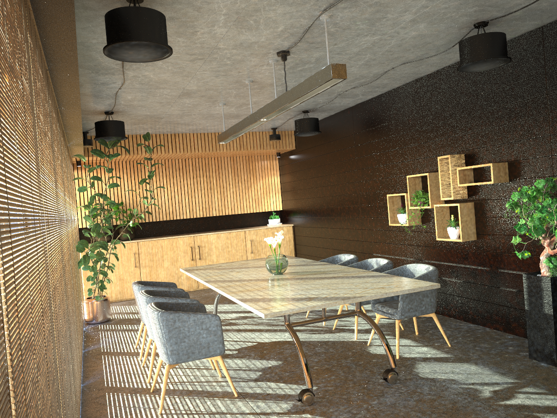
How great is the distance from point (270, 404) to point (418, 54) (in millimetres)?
4322

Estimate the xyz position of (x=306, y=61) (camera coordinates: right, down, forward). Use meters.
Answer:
(0.34, -1.77, 5.79)

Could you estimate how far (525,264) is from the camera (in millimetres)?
5610

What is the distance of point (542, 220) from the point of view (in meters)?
4.64

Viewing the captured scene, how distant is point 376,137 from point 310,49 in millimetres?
3238

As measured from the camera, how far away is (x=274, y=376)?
5.11m

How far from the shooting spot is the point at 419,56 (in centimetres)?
598

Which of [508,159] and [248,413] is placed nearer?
[248,413]

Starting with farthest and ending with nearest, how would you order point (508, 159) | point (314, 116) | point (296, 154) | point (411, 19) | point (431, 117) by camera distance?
point (296, 154) > point (314, 116) > point (431, 117) > point (508, 159) > point (411, 19)

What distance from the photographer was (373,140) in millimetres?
8303

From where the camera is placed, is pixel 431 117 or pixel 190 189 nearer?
pixel 431 117

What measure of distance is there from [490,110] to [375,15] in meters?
2.29

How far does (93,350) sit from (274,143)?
6.19 m

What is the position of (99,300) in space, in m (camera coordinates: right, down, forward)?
(-3.10, 1.58, 8.34)

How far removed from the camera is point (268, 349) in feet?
20.0

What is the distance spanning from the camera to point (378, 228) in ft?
27.6

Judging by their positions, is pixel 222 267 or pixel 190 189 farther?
pixel 190 189

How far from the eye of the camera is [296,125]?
350 inches

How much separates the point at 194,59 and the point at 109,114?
2.95 metres

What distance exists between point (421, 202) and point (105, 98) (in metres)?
4.72

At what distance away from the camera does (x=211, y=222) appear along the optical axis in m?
12.0

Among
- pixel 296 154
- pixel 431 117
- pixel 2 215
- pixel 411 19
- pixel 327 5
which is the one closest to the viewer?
pixel 2 215

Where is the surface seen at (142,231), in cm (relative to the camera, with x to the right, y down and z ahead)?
(-319, 53, 1135)
